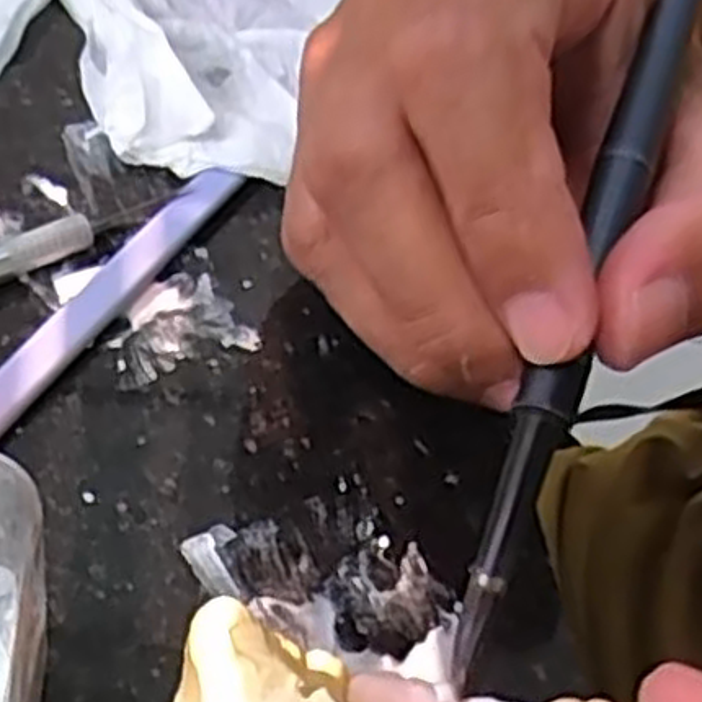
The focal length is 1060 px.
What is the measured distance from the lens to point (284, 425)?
203mm

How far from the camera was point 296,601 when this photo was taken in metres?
0.178

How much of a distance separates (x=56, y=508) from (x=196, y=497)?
25 millimetres

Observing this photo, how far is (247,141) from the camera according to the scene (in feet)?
0.806

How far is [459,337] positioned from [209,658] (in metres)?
0.062

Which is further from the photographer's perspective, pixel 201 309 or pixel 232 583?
pixel 201 309

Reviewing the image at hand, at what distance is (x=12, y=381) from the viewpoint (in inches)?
7.53

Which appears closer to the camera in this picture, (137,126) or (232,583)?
(232,583)

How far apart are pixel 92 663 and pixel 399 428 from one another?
74 mm

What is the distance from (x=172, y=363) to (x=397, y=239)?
0.219 feet

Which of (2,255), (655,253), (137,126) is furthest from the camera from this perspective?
(137,126)

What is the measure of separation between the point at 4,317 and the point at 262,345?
5.3cm

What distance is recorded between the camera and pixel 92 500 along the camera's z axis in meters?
0.183

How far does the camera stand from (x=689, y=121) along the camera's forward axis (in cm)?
18.4

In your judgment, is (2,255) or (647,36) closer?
(647,36)

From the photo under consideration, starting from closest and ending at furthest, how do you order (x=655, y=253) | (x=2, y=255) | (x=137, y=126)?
(x=655, y=253) < (x=2, y=255) < (x=137, y=126)

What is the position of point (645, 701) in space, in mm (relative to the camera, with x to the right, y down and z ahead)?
(37, 45, 146)

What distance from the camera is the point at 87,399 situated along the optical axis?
0.646 ft

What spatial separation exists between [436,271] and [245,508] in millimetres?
58

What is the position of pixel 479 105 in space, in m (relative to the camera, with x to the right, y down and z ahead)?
(0.017, -0.033, 0.145)

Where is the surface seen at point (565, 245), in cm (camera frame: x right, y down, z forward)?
(2.8, -1.4, 14.9)

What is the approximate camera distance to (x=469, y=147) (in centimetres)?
14.7

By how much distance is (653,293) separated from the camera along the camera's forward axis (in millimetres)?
158
